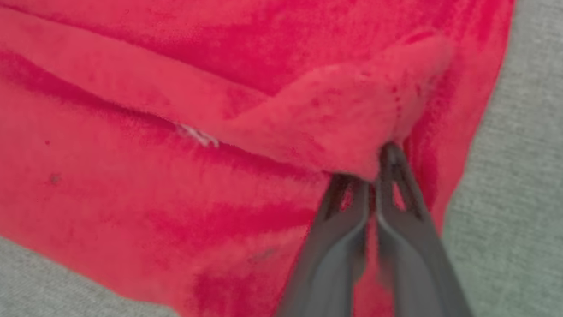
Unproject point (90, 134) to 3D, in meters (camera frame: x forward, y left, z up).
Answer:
(0.142, 0.058, 0.008)

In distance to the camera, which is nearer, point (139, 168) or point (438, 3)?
point (438, 3)

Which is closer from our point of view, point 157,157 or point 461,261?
point 461,261

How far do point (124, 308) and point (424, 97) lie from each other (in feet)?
0.364

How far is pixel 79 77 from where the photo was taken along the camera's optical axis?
142mm

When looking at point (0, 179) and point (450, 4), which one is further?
point (0, 179)

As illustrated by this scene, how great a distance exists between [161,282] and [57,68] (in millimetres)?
74

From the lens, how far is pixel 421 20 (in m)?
0.112

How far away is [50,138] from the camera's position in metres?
0.146

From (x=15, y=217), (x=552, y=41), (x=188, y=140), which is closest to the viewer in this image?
(x=552, y=41)

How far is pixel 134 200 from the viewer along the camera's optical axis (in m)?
0.138

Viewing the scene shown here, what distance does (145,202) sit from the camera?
13.6 centimetres

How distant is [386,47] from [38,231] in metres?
0.124

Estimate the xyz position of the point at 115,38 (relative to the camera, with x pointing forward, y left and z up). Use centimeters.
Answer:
(14.4, 5.2, 3.9)

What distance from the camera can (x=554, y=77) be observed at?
0.104 metres

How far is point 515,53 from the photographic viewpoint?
0.107 meters

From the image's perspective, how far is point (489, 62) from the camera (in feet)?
0.348

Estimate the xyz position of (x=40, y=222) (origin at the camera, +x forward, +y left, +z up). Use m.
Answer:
(0.151, 0.075, -0.020)

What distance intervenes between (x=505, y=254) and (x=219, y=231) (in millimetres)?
80

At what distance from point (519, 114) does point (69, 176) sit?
0.449 ft

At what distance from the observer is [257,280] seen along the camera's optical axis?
4.87 inches

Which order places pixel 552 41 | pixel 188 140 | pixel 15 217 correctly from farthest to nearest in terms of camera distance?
pixel 15 217
pixel 188 140
pixel 552 41
